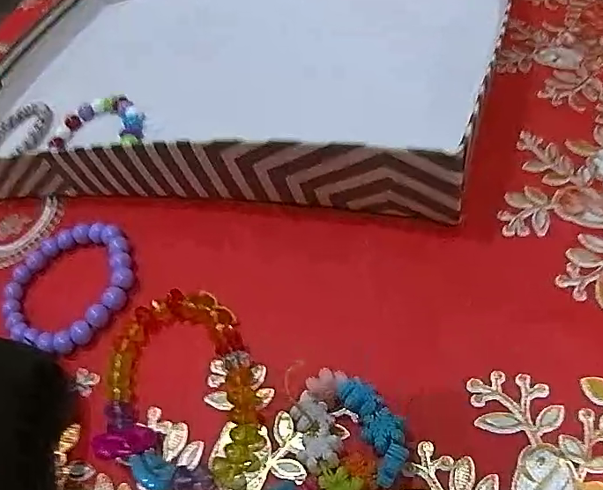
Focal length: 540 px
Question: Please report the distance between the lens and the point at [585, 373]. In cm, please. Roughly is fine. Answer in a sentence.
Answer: In camera coordinates, the point at [585, 373] has a depth of 15 cm.

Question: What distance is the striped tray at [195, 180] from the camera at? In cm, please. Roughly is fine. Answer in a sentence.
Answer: From the lens, the striped tray at [195, 180] is about 22 cm away.

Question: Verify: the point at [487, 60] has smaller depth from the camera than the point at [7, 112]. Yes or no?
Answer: yes

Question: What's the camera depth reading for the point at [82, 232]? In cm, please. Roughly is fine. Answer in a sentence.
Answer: The camera sees the point at [82, 232] at a depth of 23 cm.

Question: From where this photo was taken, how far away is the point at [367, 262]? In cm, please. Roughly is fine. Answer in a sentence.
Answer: From the lens, the point at [367, 262] is about 19 cm away.

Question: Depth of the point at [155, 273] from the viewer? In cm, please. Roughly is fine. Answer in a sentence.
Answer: The z-distance from the camera to the point at [155, 273] is 21 cm.

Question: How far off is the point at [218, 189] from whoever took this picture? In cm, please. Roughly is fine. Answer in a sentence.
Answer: From where the picture was taken, the point at [218, 189] is about 22 cm away.

